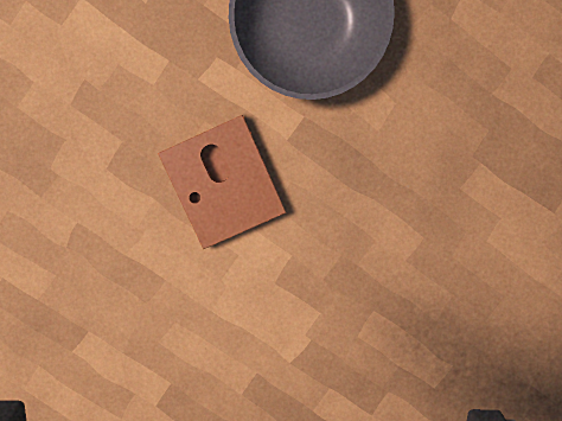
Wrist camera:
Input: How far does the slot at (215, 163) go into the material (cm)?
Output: 1
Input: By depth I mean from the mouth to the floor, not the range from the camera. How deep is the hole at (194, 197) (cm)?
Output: 1
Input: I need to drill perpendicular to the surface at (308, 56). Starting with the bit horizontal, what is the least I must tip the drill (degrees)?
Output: 90
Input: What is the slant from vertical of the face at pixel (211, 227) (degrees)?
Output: 90
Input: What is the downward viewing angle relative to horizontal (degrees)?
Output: 81
